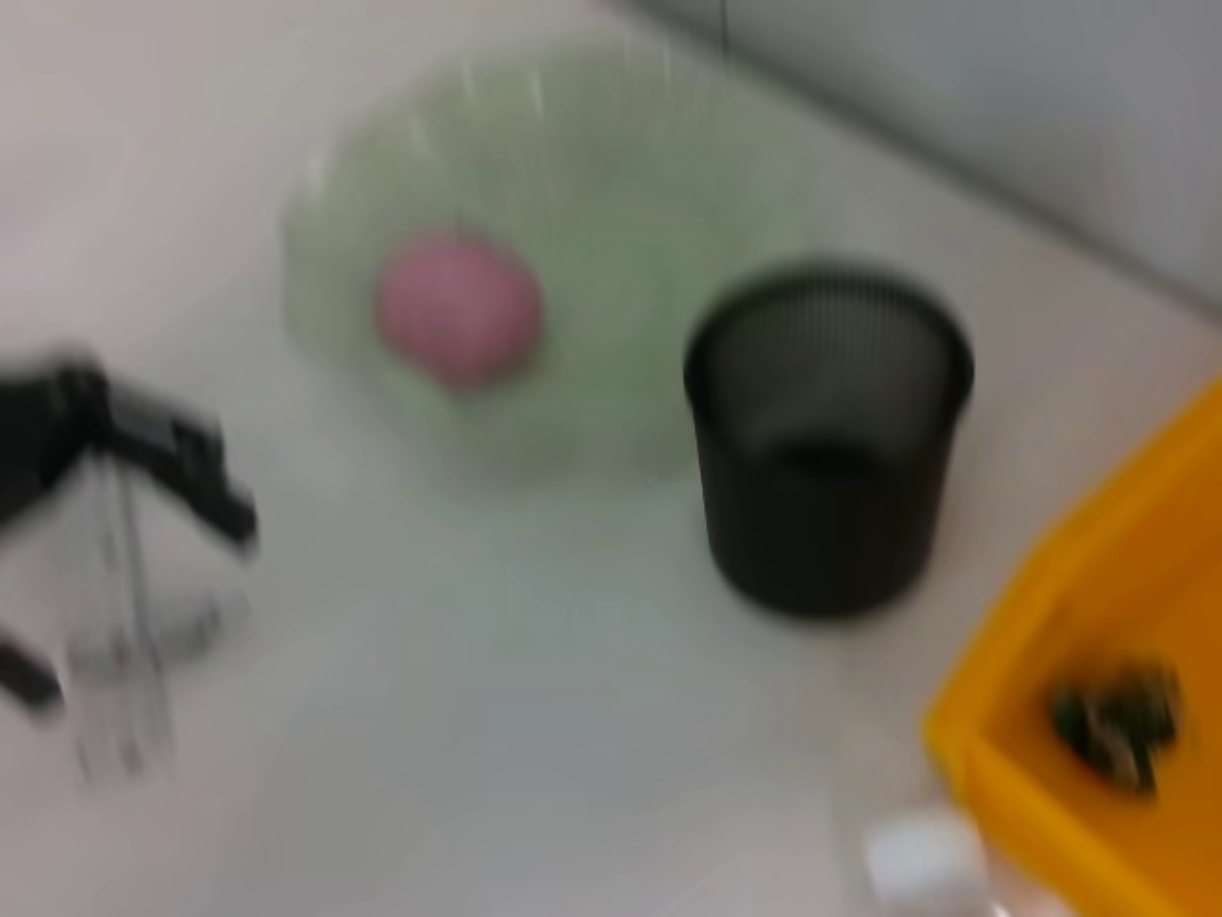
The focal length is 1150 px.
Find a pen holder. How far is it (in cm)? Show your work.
Pixel: (825, 442)
Edge pixels: (769, 607), (855, 266)
Span in the image = √((855 − 769)² + (607 − 266)²) = 352 px
Actual span ≈ 11.6 cm
Distance = focal length × actual span ÷ span in the image = 1150 × 11.6 ÷ 352 = 37.9 cm
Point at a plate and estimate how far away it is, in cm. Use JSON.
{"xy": [571, 251], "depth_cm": 51.8}
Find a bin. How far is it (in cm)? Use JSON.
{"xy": [1070, 763], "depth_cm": 35.1}
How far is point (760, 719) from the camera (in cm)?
38.0
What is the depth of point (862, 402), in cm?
38.5
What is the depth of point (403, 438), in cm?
46.9
